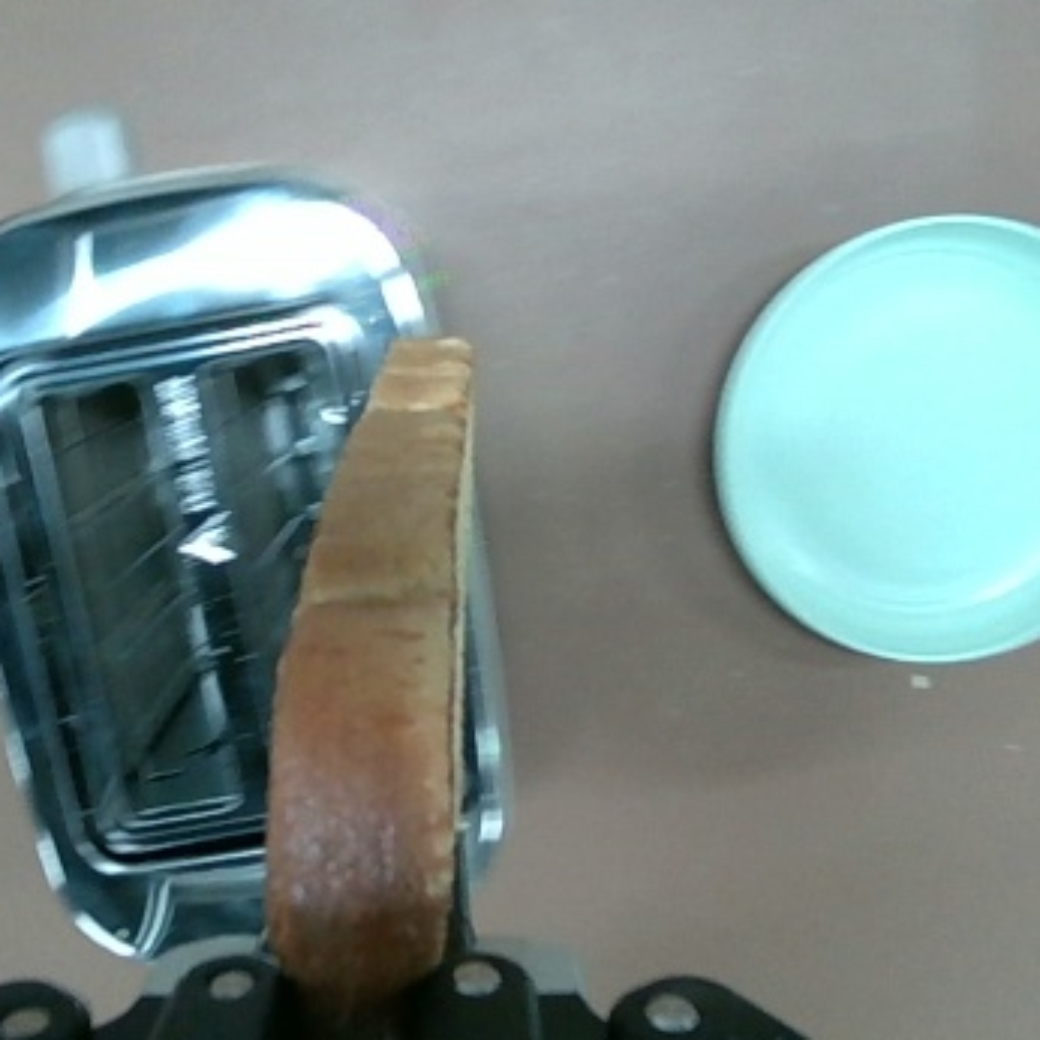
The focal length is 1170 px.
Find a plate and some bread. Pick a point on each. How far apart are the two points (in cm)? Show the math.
Plate: at (945, 422), depth ≈ 52.3 cm
Bread: at (365, 752), depth ≈ 11.5 cm
Gap across the image ≈ 23.5 cm
Depth gap = 52.3 - 11.5 = 40.8 cm
Straight-line distance = sqrt(gap across the image^2 + depth gap^2) = sqrt(23.5^2 + 40.8^2) = 47.1 cm
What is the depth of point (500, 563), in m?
0.539
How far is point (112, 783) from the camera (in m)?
0.353
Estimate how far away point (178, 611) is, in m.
0.353
